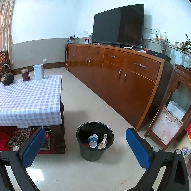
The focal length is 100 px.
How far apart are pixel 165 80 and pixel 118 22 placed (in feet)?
3.540

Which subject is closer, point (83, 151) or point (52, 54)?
point (83, 151)

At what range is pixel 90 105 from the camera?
1.286 m

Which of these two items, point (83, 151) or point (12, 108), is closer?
point (12, 108)

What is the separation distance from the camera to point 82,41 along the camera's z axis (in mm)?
2357

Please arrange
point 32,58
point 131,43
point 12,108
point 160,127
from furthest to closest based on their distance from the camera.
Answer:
point 32,58, point 131,43, point 160,127, point 12,108

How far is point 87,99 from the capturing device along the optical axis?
1403mm

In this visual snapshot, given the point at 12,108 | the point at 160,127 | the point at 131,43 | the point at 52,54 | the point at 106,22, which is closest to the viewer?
the point at 12,108

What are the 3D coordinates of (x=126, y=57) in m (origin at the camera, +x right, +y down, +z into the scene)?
(0.328, -0.392, 0.914)

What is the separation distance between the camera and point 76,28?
2.536 meters

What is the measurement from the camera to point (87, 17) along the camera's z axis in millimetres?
1972

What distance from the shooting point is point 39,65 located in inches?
26.71

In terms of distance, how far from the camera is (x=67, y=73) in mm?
2407

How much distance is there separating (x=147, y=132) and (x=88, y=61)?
136.0 cm

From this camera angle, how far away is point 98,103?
1345 mm

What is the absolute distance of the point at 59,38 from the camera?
7.999ft

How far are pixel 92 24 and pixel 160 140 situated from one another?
258.9 centimetres

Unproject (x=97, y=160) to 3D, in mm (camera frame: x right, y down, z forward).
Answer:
(24, 506, 622)

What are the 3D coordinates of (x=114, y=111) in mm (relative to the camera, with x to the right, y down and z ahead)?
(249, 204, 1222)

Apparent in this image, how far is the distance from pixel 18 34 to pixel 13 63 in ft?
2.979

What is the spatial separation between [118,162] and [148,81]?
2.386 feet

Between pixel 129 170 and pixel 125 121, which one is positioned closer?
pixel 129 170

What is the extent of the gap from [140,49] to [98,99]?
0.928 meters
